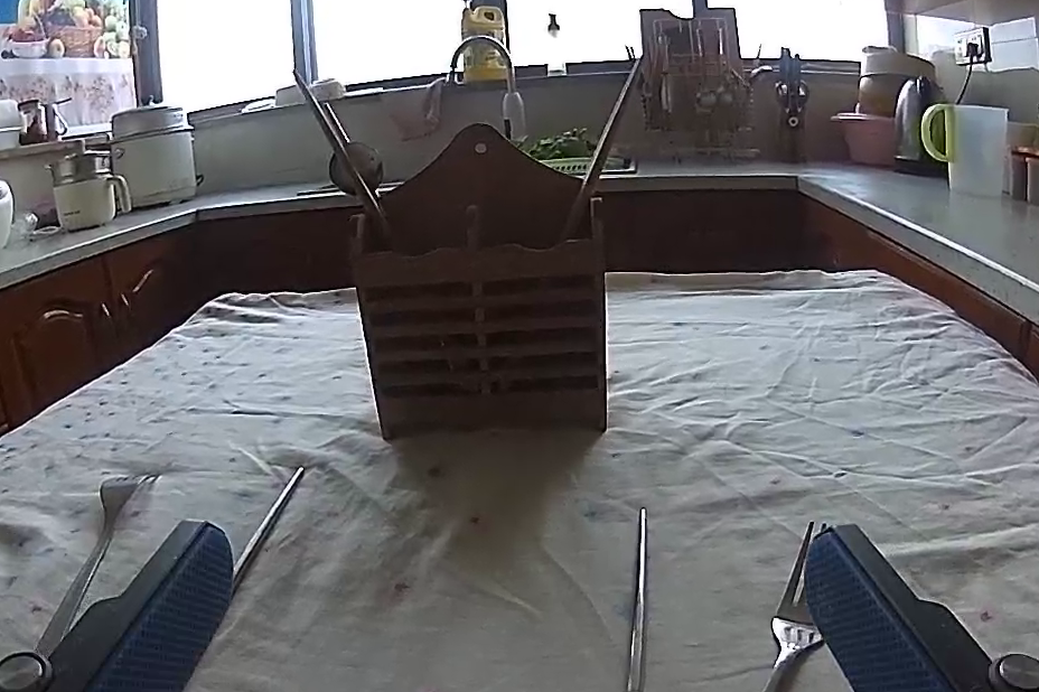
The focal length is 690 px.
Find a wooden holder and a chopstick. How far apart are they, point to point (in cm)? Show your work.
Wooden holder: pixel (484, 312), depth ≈ 40.0 cm
Chopstick: pixel (639, 606), depth ≈ 25.5 cm
Offset in the image plane ≈ 13.6 cm
Depth offset = 40.0 − 25.5 = 14.5 cm
Straight-line distance = √(offset in the image plane² + depth offset²) = √(13.6² + 14.5²) = 19.9 cm
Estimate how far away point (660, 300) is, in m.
0.666
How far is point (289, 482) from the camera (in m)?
0.365
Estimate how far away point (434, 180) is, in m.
0.439
